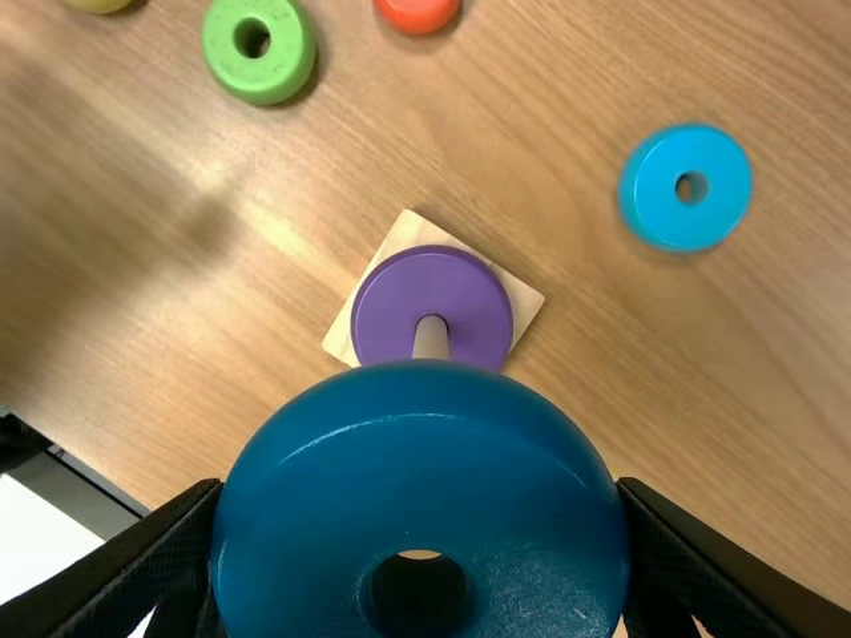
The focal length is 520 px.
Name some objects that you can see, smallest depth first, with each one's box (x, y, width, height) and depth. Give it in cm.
- purple ring: [351, 246, 162, 125], 23.7 cm
- light blue ring: [618, 124, 136, 129], 24.9 cm
- green ring: [202, 0, 114, 105], 25.6 cm

